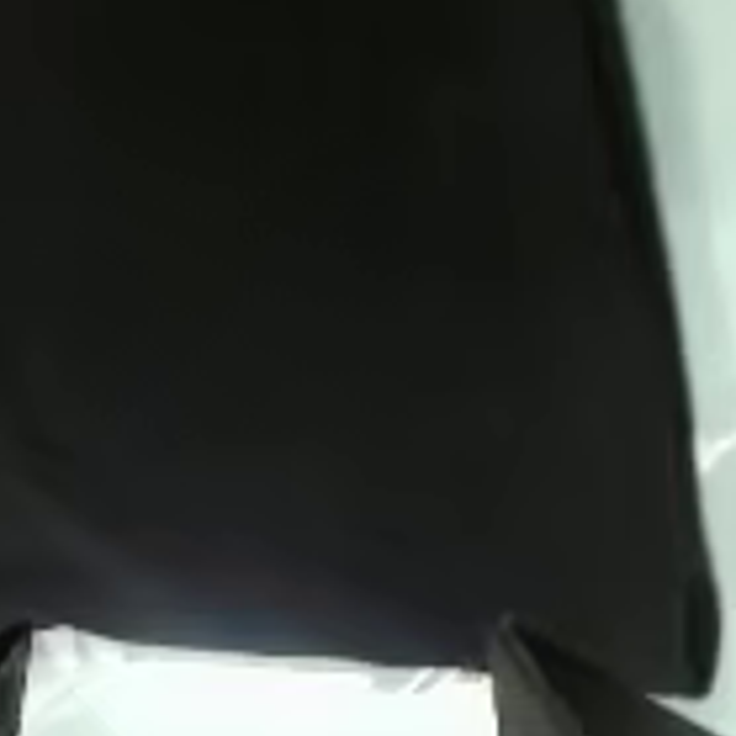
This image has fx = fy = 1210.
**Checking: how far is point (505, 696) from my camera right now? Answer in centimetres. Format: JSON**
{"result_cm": 18.7}

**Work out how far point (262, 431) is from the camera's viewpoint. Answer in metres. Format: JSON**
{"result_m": 0.275}

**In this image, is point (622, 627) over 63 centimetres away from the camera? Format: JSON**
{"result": false}

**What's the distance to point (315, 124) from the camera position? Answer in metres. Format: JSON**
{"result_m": 0.240}

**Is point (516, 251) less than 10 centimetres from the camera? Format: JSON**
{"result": false}

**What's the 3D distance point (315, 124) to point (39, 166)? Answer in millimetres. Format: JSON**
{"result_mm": 66}

